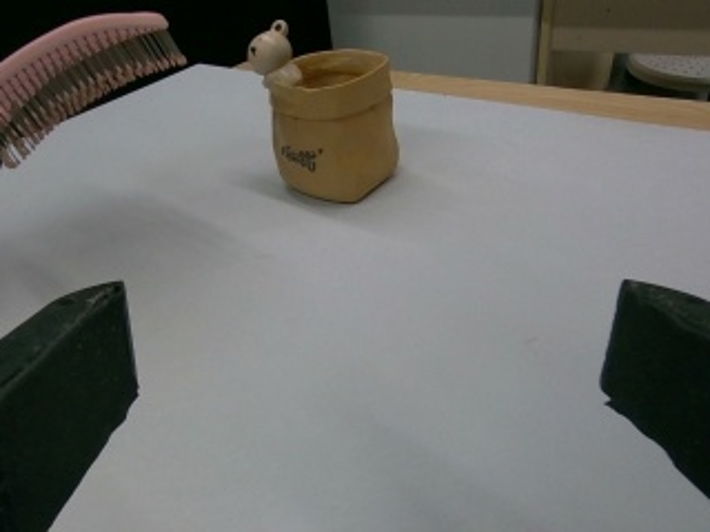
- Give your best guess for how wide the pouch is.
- 7.4 cm
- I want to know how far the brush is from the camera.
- 25.3 cm
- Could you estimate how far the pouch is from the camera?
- 27.9 cm
